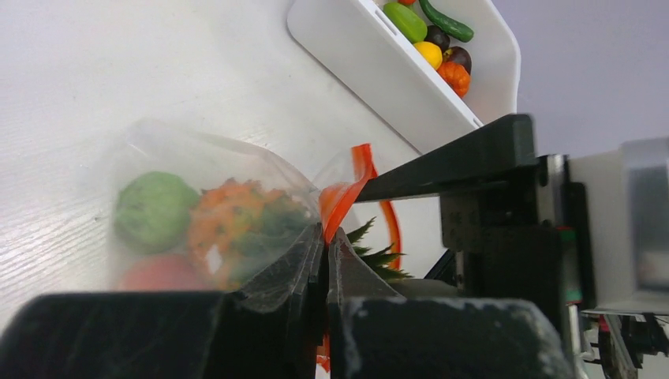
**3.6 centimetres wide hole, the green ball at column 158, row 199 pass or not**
No.

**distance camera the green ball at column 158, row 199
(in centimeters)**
33.1 centimetres.

